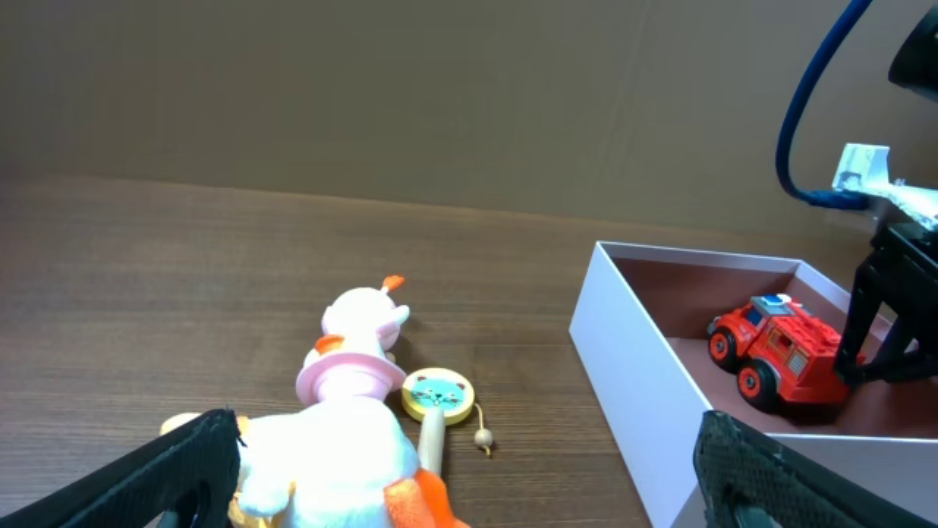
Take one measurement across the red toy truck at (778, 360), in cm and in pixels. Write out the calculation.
Real size ≈ 8.1 cm
Endpoints: (771, 294), (782, 398)
Size in pixels = √((782 − 771)² + (398 − 294)²) = 105 px
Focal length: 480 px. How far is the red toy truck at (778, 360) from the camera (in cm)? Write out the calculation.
Distance from the camera = focal length × real size ÷ size in pixels = 480 × 8.1 ÷ 105 = 37.0 cm
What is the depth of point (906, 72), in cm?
24.2
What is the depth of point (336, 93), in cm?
54.8
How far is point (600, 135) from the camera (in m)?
0.605
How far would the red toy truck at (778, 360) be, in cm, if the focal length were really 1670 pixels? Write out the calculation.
Distance from the camera = focal length × real size ÷ size in pixels = 1670 × 8.1 ÷ 105 = 128.8 cm
